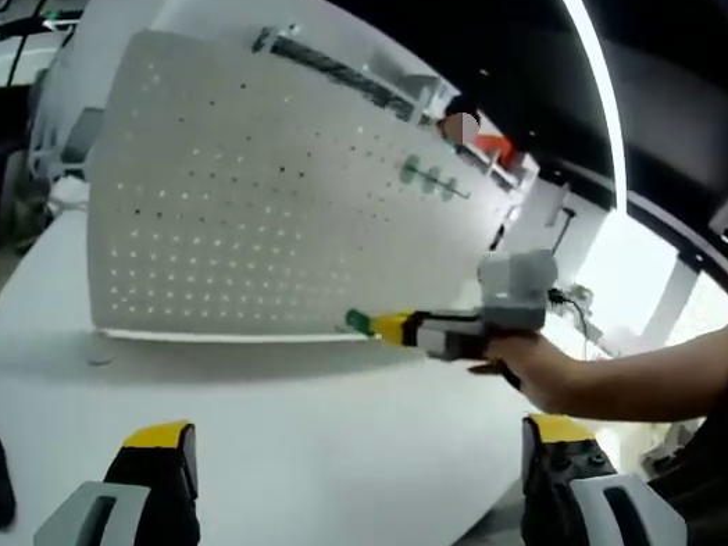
Prompt: If you measured from the camera, would the white pegboard mounting plate at <256, 196> or the point at <371, 160> be closer? Answer in a sentence.
Response: Between the white pegboard mounting plate at <256, 196> and the point at <371, 160>, the lens is nearest to the white pegboard mounting plate at <256, 196>.

Prompt: depth check: the green hook at <356, 320> beyond the point at <228, 154>? Return a boolean.
Response: true

Prompt: What's the distance to the round white table at <298, 461> from the camera position? Round it. Answer in a sentence.
Response: Along the camera's viewing axis, the round white table at <298, 461> is 0.27m out.

Prompt: What's the distance to the point at <316, 221> from the camera position? Round it. Answer in a sentence.
Response: The point at <316, 221> appears at a camera distance of 0.38m.

Prompt: Tell me the distance from the camera to the point at <147, 336>. Round it. Answer in a sentence.
Response: From the lens, the point at <147, 336> is about 0.32m away.

Prompt: How far off is the point at <122, 150> from whoever took this picture? Round it. Answer in a sentence.
Response: The point at <122, 150> appears at a camera distance of 0.21m.

